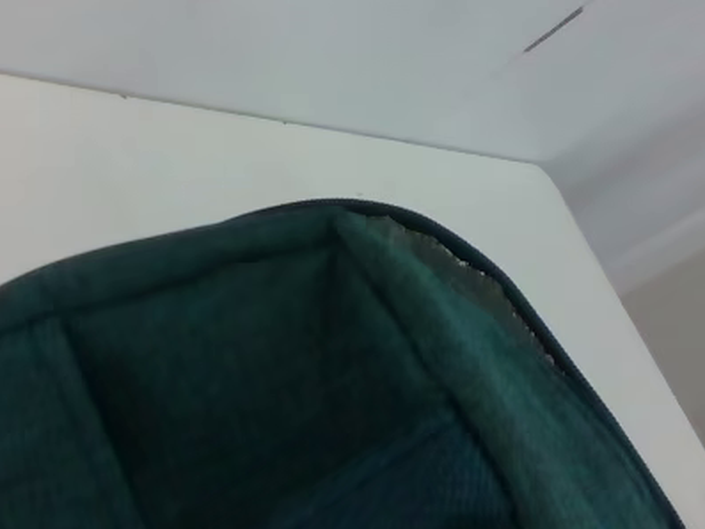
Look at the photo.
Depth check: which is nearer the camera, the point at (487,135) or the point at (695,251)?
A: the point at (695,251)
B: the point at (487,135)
B
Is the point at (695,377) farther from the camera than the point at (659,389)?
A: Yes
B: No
A
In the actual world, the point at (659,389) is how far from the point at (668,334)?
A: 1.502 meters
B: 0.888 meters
B
